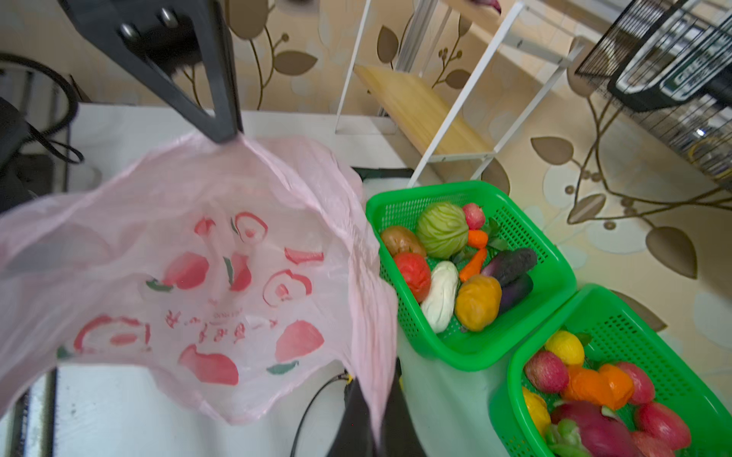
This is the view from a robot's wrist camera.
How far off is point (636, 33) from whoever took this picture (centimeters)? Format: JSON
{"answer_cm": 30.1}
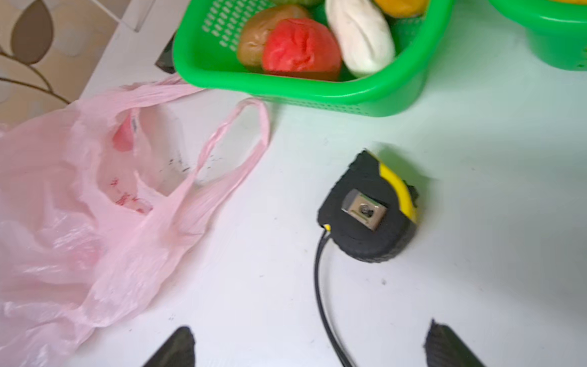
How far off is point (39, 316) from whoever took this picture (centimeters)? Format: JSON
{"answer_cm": 37.0}
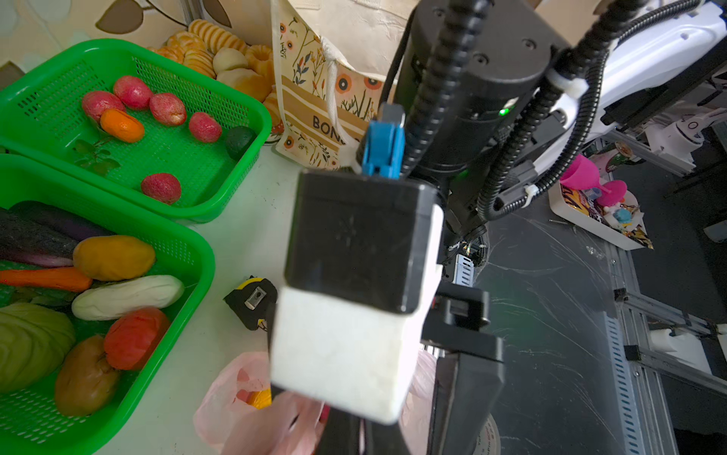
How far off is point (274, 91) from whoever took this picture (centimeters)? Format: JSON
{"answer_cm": 60.9}
